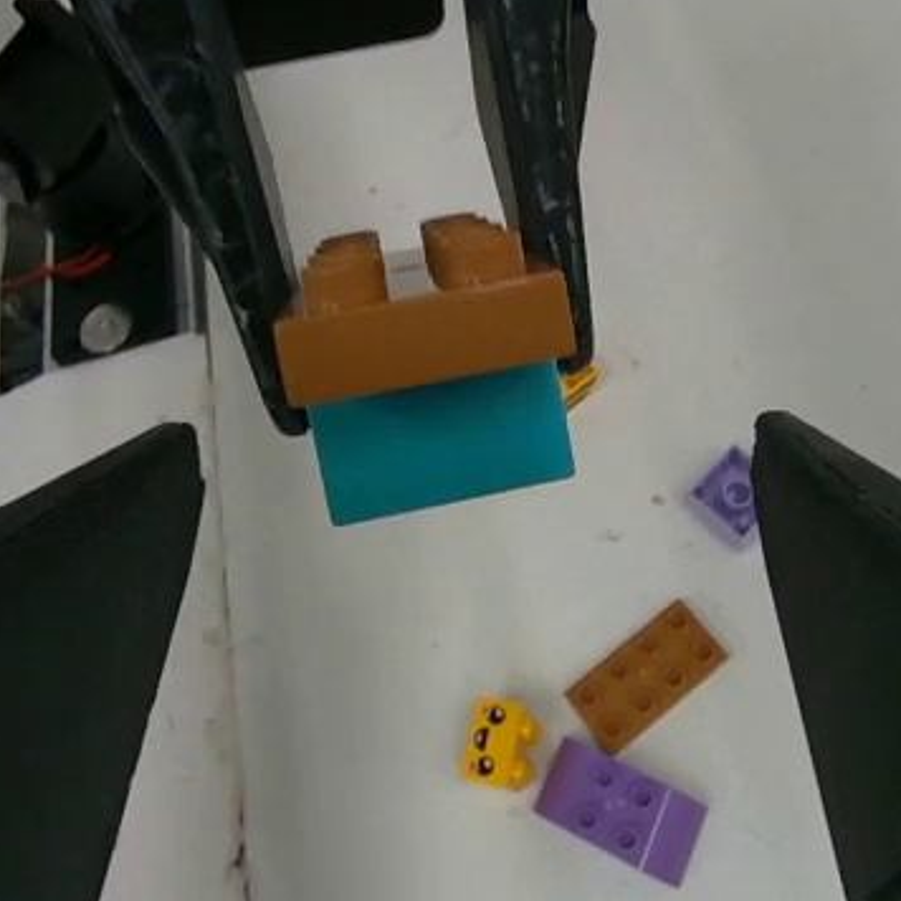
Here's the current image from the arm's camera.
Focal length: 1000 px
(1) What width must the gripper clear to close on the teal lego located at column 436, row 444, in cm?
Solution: around 1.4 cm
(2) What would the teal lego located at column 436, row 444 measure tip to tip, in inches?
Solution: around 1.2 in
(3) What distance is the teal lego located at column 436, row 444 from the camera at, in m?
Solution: around 0.119 m
